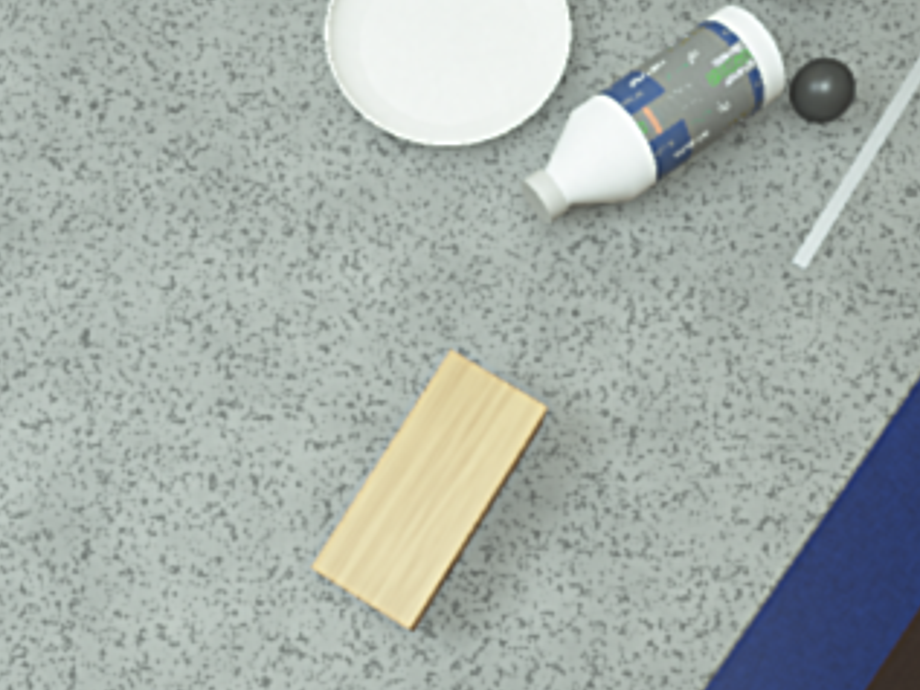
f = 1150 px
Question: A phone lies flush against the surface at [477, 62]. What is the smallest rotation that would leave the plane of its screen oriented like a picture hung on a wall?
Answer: 90°

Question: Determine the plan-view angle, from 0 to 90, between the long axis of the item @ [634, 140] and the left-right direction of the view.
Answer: 36°

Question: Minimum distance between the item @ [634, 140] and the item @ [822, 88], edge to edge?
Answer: 0.4 inches

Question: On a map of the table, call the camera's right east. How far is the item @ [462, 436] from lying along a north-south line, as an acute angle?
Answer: 34°

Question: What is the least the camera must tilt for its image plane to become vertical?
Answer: 75°

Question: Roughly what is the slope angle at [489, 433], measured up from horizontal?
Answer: 0°

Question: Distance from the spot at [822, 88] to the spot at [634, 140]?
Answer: 5.1 inches

